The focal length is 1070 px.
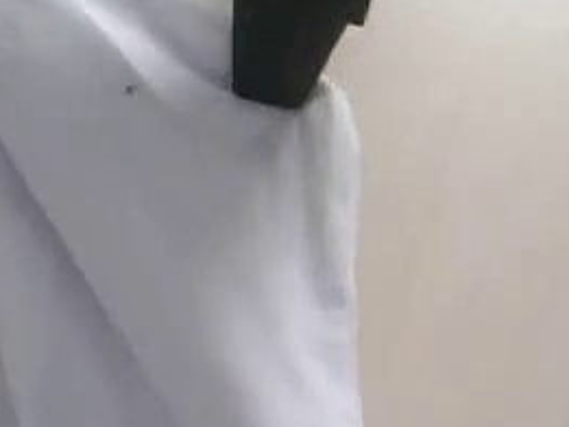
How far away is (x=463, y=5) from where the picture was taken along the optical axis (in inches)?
14.11

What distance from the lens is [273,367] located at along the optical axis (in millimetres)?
289

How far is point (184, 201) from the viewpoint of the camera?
0.991 ft

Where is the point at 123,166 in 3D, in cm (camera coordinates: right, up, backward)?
(-4.4, 1.3, -30.2)

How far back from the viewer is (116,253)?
29.5 cm

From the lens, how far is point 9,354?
0.288m

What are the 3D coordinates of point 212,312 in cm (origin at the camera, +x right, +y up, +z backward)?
(-1.9, -2.7, -29.1)

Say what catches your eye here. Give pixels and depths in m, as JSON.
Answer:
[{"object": "shirt", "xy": [168, 373], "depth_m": 0.286}]

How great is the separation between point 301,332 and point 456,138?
85 millimetres

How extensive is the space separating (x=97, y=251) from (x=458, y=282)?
0.105m

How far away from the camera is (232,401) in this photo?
0.922ft

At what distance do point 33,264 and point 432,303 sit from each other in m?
0.113

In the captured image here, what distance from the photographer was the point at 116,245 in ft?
0.969

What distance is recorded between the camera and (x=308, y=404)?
28.9 cm

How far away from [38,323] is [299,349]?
0.070 metres
